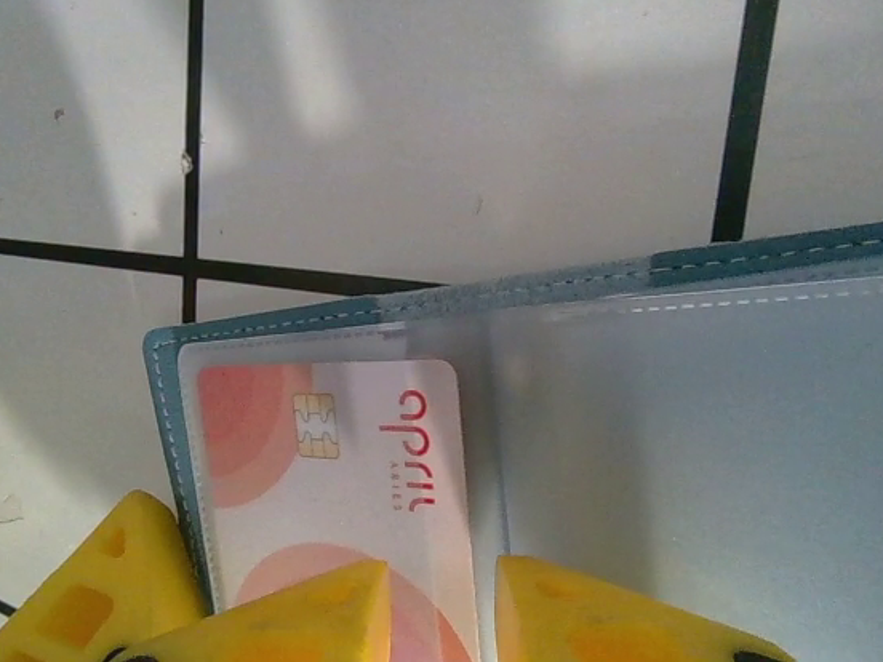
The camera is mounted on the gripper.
Which direction, right or left, would a robot push the pink card at (317,482) to get it to the blue card holder at (683,448)? right
The gripper should steer clear of the blue card holder at (683,448). Does that mean moving down or up in the image? down
